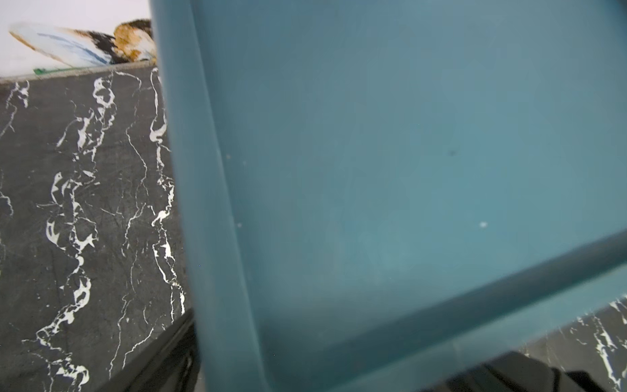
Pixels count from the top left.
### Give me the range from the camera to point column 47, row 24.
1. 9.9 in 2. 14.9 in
1

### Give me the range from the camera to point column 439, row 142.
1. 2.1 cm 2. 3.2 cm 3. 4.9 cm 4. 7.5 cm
4

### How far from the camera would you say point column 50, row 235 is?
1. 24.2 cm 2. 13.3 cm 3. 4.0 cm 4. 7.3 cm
1

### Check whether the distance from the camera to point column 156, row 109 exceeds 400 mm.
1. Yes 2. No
2

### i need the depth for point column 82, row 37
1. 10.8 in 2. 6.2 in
1

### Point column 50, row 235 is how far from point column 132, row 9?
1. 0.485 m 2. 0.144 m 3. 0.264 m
3

